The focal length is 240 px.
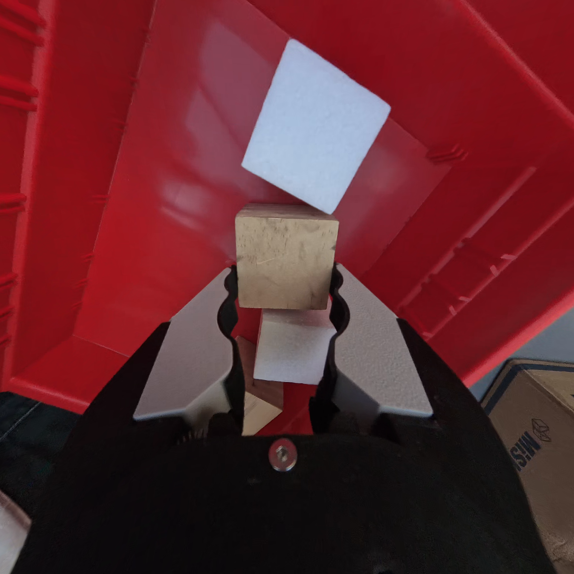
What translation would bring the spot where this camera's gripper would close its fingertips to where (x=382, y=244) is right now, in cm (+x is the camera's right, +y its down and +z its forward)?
(7.1, -1.8, 2.1)

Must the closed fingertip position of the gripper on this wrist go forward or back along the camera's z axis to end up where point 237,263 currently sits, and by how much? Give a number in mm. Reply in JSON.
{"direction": "back", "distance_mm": 28}

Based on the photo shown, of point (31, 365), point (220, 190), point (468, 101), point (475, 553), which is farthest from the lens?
point (31, 365)

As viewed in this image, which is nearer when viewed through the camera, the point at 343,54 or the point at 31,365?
the point at 343,54

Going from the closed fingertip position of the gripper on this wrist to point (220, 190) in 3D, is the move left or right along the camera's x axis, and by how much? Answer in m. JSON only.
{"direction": "left", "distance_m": 0.042}

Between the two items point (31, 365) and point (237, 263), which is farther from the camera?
point (31, 365)

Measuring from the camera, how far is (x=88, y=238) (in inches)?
6.47

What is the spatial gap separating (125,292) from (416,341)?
0.205 metres

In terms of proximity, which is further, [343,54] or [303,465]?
[343,54]

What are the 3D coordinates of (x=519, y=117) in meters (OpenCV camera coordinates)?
(0.086, -0.063, 0.089)

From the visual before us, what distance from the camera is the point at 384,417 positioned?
0.203 ft

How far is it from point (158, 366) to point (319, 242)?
87 mm

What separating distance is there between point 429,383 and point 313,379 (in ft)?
0.341

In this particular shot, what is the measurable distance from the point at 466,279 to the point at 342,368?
0.084 metres

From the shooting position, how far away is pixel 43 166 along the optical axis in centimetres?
11.3

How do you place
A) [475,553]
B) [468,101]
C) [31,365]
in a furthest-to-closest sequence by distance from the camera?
[31,365]
[468,101]
[475,553]

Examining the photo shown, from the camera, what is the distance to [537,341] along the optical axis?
0.215 meters

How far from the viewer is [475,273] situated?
0.363ft

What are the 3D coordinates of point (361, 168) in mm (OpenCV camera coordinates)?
(47, -75, 152)

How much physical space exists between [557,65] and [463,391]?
9.4cm

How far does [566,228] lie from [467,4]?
0.080 metres

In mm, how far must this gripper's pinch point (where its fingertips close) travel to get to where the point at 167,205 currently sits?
90

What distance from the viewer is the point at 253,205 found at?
0.146 meters

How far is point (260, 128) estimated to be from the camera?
100 millimetres

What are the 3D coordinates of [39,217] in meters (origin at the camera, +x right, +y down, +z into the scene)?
(-0.128, -0.036, 0.125)

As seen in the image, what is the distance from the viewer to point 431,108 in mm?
112

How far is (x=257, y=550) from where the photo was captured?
39 mm
